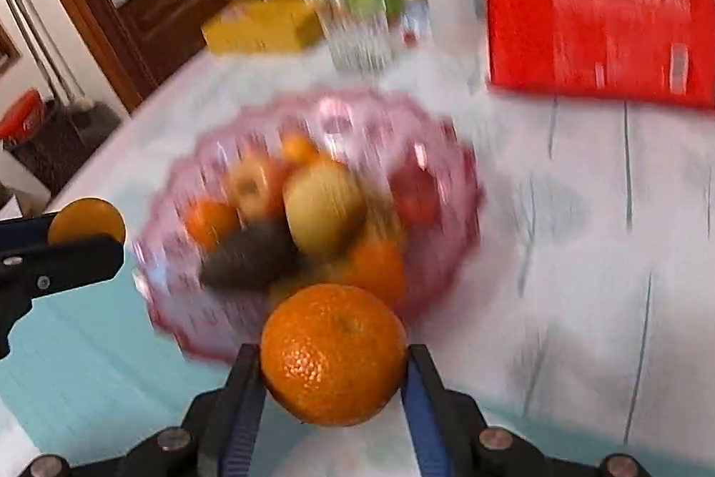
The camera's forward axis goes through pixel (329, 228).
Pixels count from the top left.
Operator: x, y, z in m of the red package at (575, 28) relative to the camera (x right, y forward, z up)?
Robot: (0.244, 0.353, 0.214)
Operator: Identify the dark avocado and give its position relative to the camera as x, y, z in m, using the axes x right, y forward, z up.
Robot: (-0.062, 0.320, -0.015)
